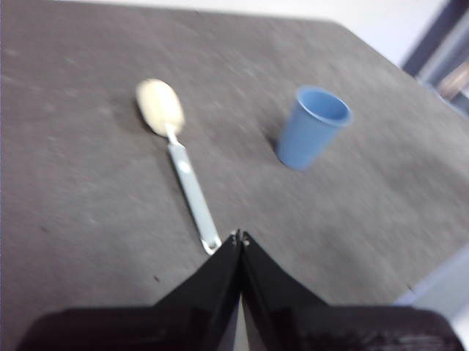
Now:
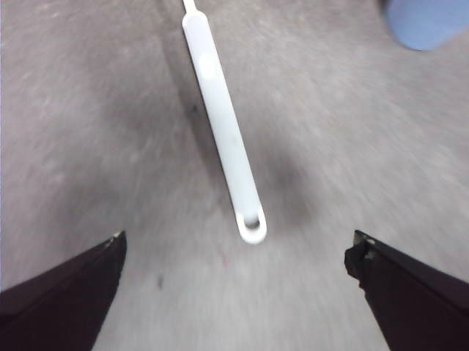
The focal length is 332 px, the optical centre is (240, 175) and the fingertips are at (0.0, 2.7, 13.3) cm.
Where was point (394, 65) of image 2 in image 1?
[284, 174]
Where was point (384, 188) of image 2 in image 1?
[286, 231]
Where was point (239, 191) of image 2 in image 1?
[205, 229]
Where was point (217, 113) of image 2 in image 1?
[190, 189]
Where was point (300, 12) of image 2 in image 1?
[230, 149]
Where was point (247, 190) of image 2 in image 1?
[209, 228]
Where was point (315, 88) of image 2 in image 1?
[243, 184]
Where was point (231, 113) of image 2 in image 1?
[199, 189]
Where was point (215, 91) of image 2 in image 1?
[189, 178]
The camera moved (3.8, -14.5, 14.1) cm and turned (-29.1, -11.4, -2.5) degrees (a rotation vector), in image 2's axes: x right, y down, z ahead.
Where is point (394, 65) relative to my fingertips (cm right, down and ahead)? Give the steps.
In image 1: (284, 174)
Lens distortion: small
Without the rotation = (284, 174) rotated by (29.1, 11.4, 2.5) degrees = (372, -13)
Shift in y = -13 - 65 = -78 px
Pixels from centre = -13 - 175 = -188 px
Depth = (focal length * move down - pixels from centre * move ahead) / shift = (332 * (-14.5) - (-188) * 14.1) / (-78) = (-4814 - (-2650.8)) / (-78) = -2163.2 / (-78) = 27.7 cm
Right of the camera = (x - centre x) * depth / focal length = (394 - 240) * 27.7 / 332 = 12.8 cm
Down from the camera = (y - centre y) * depth / focal length = (65 - 175) * 27.7 / 332 = -9.2 cm
From the fingertips = (right, down, depth) - fingertips = (12.8, -9.2, 27.7) - (0.0, 2.7, 13.3) = (12.8, -11.9, 14.4) cm
Between the fingers? no
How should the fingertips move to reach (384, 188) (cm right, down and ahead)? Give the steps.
In image 1: (286, 231)
Lens distortion: small
Without the rotation = (286, 231) rotated by (29.1, 11.4, 2.5) degrees = (363, 59)
Shift in y = 59 - 188 = -129 px
Pixels from centre = 59 - 175 = -116 px
Depth = (focal length * move down - pixels from centre * move ahead) / shift = (332 * (-14.5) - (-116) * 14.1) / (-129) = (-4814 - (-1635.6)) / (-129) = -3178.4 / (-129) = 24.6 cm
Right of the camera = (x - centre x) * depth / focal length = (384 - 240) * 24.6 / 332 = 10.7 cm
Down from the camera = (y - centre y) * depth / focal length = (188 - 175) * 24.6 / 332 = 1.0 cm
From the fingertips = (right, down, depth) - fingertips = (10.7, 1.0, 24.6) - (0.0, 2.7, 13.3) = (10.7, -1.7, 11.3) cm
Between the fingers? no
